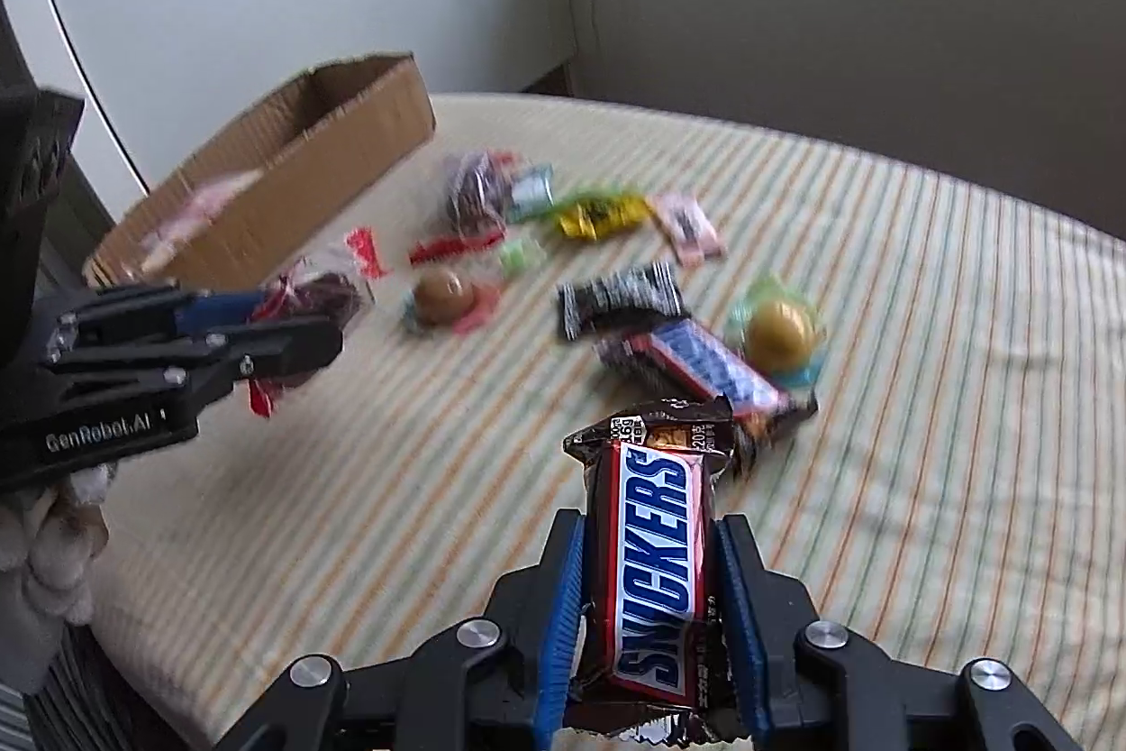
Compare the depth of the pink packet at pixel (682,219) and the yellow round candy at pixel (782,329); which is closer to the camera?
yellow round candy
How much is the width of the yellow round candy at pixel (782,329), in cm? Leave out the unit.
2.6
At what distance from the camera does the box at pixel (336,125) appear, in cm? Leave out the unit.
26.8
